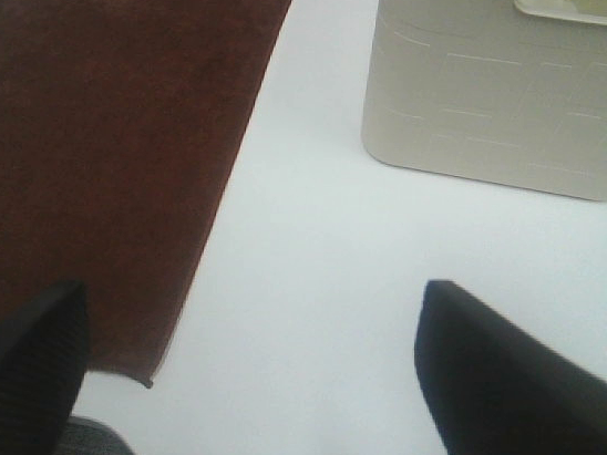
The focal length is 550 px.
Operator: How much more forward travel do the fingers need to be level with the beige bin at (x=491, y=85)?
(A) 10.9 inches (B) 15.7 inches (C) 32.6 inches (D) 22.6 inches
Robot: (A)
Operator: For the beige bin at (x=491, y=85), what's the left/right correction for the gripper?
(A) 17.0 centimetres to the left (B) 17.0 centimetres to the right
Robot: (B)
